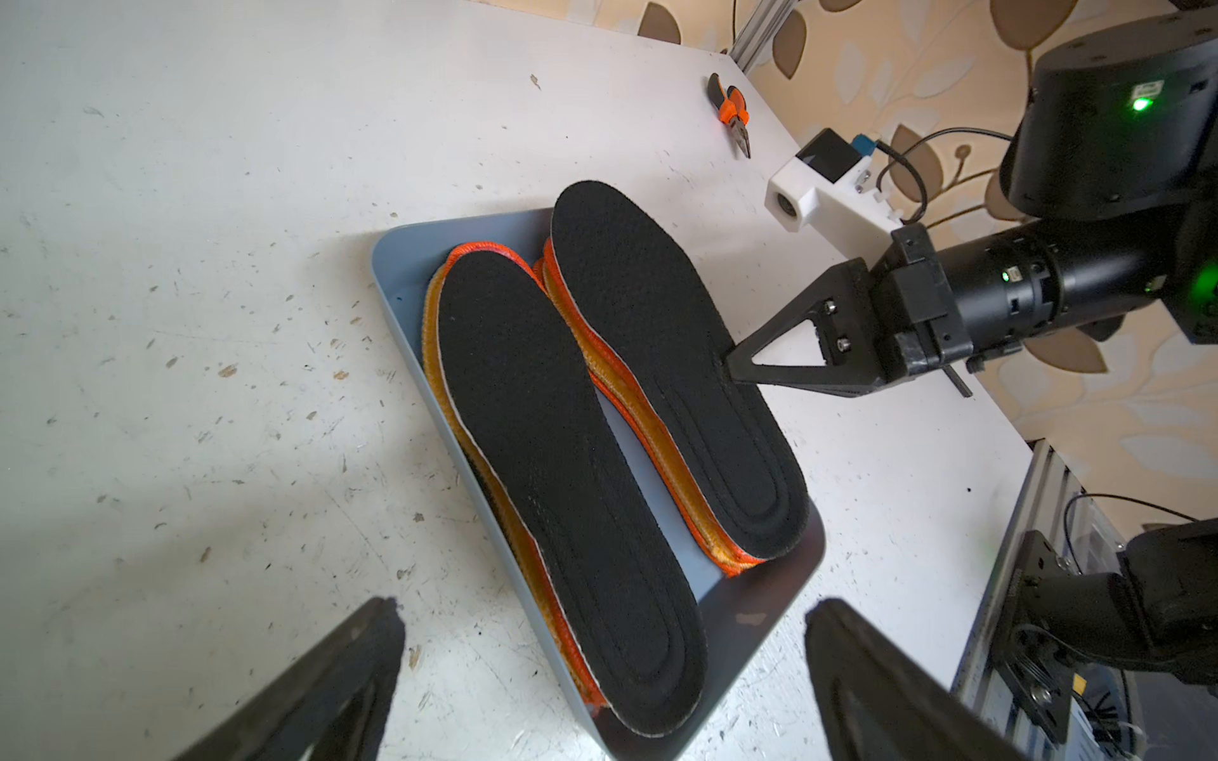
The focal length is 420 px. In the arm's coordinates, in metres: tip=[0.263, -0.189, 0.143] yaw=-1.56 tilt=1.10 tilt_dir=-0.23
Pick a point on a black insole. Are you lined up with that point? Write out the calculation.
Black insole: pixel (522, 389)
Going straight down, the gripper lands at: (483, 646)
Gap right in the image ≈ -0.006 m (as if seen from straight overhead; perspective puts the point's pixel right of the landing spot)
Gap up in the image ≈ 0.104 m
Image right, in the arm's axes = (cos(yaw), sin(yaw)) = (cos(-1.56), sin(-1.56)) = (0.011, -1.000)
Image up, in the arm's axes = (-sin(yaw), cos(yaw)) = (1.000, 0.011)
Move = gap right * image right + gap up * image up = -0.006 * (0.011, -1.000) + 0.104 * (1.000, 0.011) = (0.104, 0.007) m
Goal = tip + move = (0.263, -0.189) + (0.104, 0.007) = (0.367, -0.182) m
Length of the move = sqrt(0.104^2 + 0.007^2) = 0.104 m
Lined up (within 0.02 m)? 0.104 >= 0.02, so no
